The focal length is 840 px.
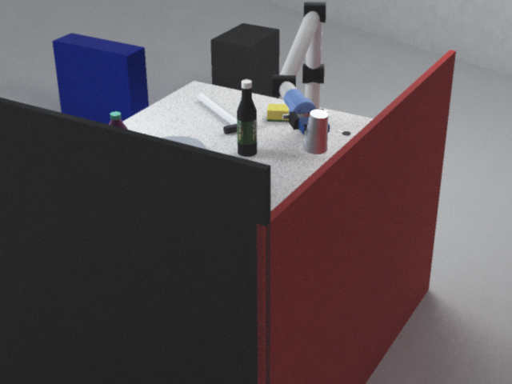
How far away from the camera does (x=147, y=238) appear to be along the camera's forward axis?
1831 millimetres

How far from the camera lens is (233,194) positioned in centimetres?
165.3

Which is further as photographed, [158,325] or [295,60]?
[295,60]

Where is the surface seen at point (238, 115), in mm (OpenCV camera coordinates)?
(-54, -227, 2488)

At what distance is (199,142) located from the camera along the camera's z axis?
2.583 metres

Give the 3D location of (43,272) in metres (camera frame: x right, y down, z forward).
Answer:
(-0.527, 0.199, 2.075)

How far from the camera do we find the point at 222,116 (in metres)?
2.768

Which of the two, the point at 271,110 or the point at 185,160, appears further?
the point at 271,110

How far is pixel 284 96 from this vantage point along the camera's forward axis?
234.4 cm

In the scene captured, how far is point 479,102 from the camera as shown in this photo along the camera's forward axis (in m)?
4.474

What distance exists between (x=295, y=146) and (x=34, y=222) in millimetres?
909

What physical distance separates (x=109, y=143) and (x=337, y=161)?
1.683ft

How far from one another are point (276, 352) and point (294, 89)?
0.810 m

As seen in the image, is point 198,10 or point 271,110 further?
point 198,10

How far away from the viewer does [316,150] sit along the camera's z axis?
219.8 centimetres

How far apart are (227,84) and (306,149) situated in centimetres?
193.4

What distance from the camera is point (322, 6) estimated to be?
8.343 feet
